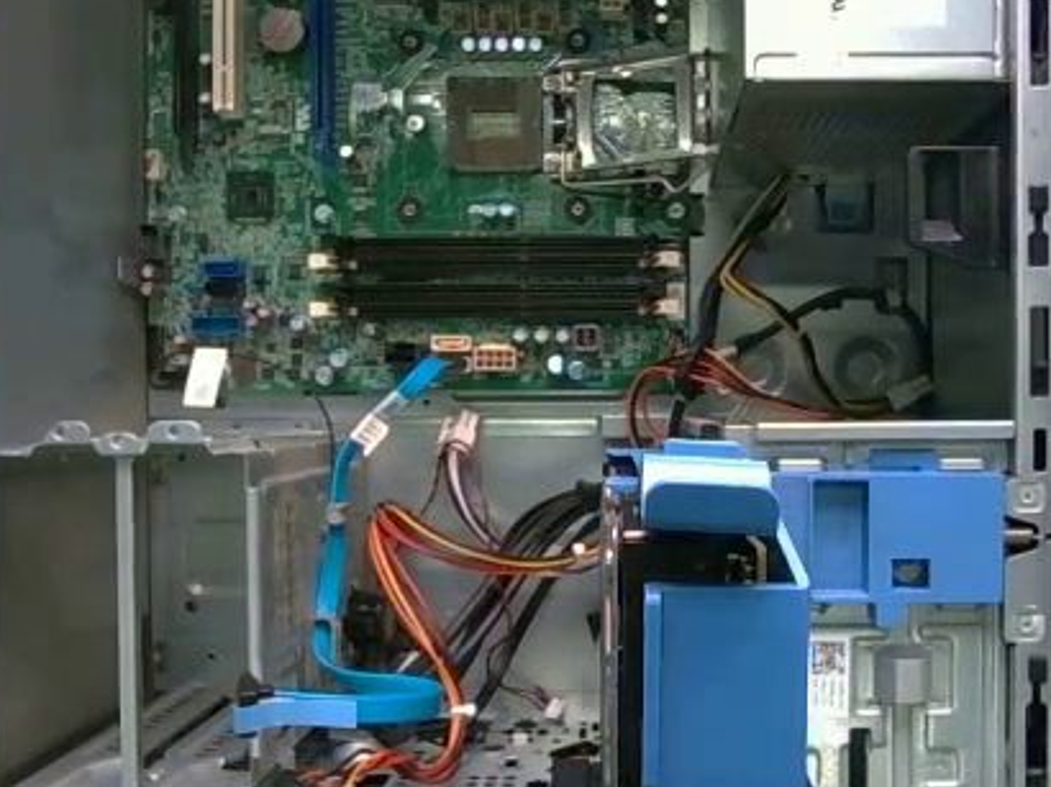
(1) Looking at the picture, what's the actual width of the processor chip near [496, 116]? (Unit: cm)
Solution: 4.1 cm
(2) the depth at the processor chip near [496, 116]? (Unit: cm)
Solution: 44.6 cm
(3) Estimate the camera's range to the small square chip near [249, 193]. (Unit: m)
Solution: 0.447 m
